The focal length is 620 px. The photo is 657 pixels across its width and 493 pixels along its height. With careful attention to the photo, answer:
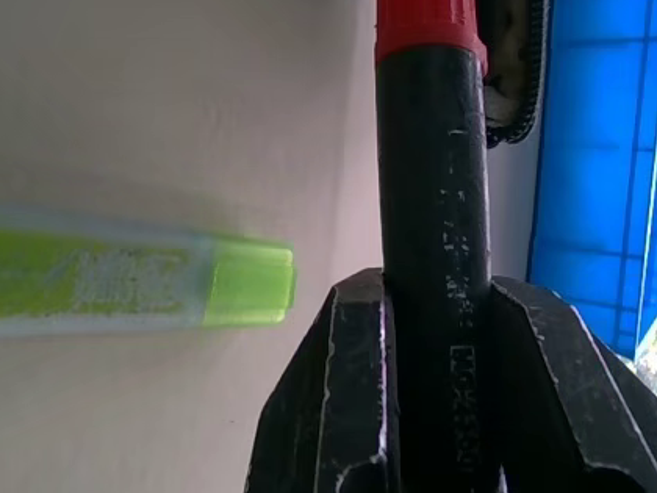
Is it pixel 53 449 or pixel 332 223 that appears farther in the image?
pixel 332 223

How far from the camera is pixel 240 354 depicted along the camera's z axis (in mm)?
189

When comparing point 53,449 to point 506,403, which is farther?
point 53,449

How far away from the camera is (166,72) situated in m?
0.155

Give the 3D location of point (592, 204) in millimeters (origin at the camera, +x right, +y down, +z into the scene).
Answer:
(191, -30, 427)

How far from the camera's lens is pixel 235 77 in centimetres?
17.3

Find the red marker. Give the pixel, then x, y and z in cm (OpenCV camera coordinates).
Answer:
(434, 160), at (1.5, -1.2, 8.8)

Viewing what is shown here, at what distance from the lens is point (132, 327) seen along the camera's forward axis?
153 mm

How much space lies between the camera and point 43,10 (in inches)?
5.13

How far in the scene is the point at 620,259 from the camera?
0.418 meters

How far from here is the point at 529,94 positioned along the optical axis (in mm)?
129

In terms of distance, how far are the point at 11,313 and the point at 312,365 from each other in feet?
0.260

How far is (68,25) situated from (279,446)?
0.111m

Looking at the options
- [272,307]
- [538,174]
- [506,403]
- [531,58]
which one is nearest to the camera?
[506,403]

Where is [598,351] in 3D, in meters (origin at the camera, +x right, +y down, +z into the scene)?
(0.031, 0.012, 0.068)

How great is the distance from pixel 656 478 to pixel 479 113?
0.057 metres

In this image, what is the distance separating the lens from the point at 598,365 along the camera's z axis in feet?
0.215

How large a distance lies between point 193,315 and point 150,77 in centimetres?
6.0
